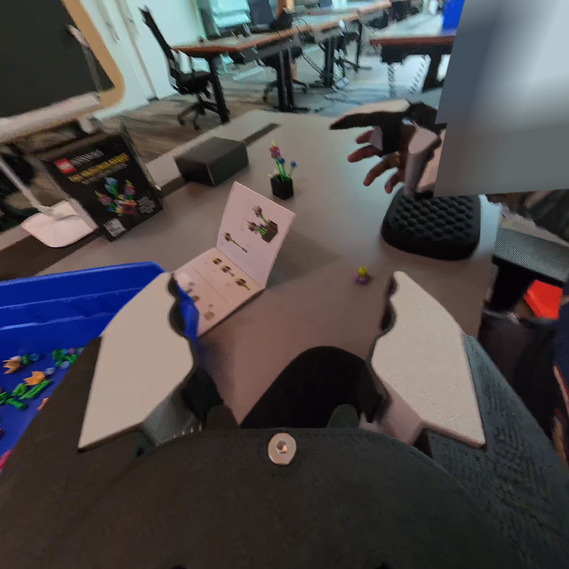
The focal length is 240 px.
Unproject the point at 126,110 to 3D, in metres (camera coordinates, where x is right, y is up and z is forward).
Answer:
(-2.530, 2.782, 3.828)

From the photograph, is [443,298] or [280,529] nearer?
[280,529]

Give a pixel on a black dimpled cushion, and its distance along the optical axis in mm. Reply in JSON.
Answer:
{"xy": [431, 224], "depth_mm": 331}

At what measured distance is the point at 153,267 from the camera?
0.211 metres

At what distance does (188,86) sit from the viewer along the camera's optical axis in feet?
8.876

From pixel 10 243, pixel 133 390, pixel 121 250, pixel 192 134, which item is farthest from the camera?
pixel 192 134

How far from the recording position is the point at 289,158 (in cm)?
56.2

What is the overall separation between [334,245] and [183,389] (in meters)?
0.320

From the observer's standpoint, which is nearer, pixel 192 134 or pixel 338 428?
pixel 338 428

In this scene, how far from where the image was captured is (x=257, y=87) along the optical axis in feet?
13.009

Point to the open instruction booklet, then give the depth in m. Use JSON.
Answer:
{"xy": [246, 243], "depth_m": 0.323}

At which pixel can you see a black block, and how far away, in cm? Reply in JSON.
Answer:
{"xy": [212, 160], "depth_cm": 47.8}

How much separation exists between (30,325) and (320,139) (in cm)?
66.5

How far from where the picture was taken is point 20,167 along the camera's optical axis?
4.380 feet

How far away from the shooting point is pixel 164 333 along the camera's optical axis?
0.082 m

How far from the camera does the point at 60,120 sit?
376 millimetres

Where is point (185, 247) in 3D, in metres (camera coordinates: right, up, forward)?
(-0.159, 0.059, 0.383)

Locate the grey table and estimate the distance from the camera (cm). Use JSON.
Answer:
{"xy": [323, 215], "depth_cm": 40.6}

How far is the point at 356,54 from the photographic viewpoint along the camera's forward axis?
382.1 cm

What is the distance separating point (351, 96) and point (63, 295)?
4.058 m

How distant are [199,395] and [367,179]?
1.205ft
